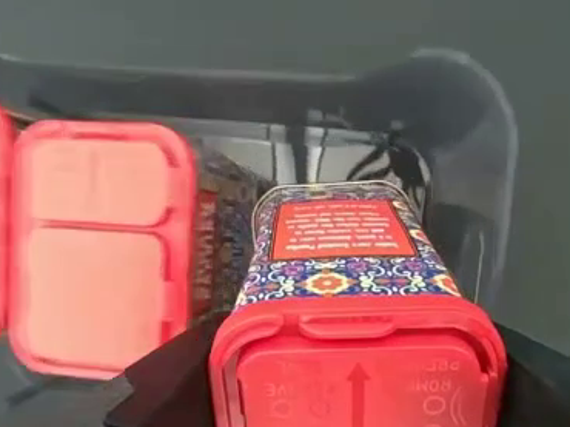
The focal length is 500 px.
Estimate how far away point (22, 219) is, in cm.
12.8
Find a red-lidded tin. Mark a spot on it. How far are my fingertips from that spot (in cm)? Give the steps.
Where the fingertips would meet: at (347, 340), depth ≈ 11.0 cm
Red-lidded tin: at (356, 364), depth ≈ 7.4 cm
Ahead = object depth - fingertip depth = 7.4 - 11.0 = -3.6 cm
Right of the fingertips ≈ -0.2 cm
Down from the fingertips ≈ -0.3 cm
Straight-line distance = √(ahead² + right² + down²) = √((-3.6)² + (-0.2)² + (-0.3)²) = 3.6 cm
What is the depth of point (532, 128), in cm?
19.0
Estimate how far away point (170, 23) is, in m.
0.208
